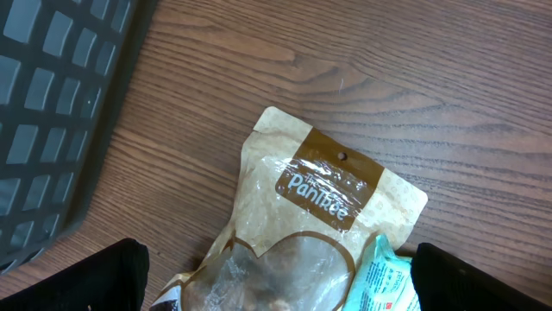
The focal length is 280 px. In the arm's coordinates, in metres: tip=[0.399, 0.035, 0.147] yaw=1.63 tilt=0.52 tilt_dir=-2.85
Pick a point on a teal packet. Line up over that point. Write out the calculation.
Teal packet: at (382, 290)
Going straight down, the gripper lands at: (297, 206)
Gap right in the image ≈ 0.064 m
Gap up in the image ≈ -0.060 m
Image right, in the arm's axes = (cos(yaw), sin(yaw)) = (cos(1.63), sin(1.63)) = (-0.059, 0.998)
Image up, in the arm's axes = (-sin(yaw), cos(yaw)) = (-0.998, -0.059)
Move = gap right × image right + gap up × image up = 0.064 × (-0.059, 0.998) + (-0.060) × (-0.998, -0.059) = (0.056, 0.067) m
Target = tip + move = (0.399, 0.035) + (0.056, 0.067) = (0.455, 0.102) m
Length of the move = √(0.056² + 0.067²) = 0.087 m
Already lined up (within 0.02 m)? 0.087 ≥ 0.02, so no
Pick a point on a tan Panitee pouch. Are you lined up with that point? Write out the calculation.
Tan Panitee pouch: at (321, 199)
Going straight down, the gripper lands at: (297, 206)
Gap right in the image ≈ 0.018 m
Gap up in the image ≈ 0.006 m
Image right, in the arm's axes = (cos(yaw), sin(yaw)) = (cos(1.63), sin(1.63)) = (-0.059, 0.998)
Image up, in the arm's axes = (-sin(yaw), cos(yaw)) = (-0.998, -0.059)
Move = gap right × image right + gap up × image up = 0.018 × (-0.059, 0.998) + 0.006 × (-0.998, -0.059) = (-0.007, 0.018) m
Target = tip + move = (0.399, 0.035) + (-0.007, 0.018) = (0.392, 0.053) m
Length of the move = √((-0.007)² + 0.018²) = 0.019 m
Lined up (within 0.02 m)? 0.019 < 0.02, so yes
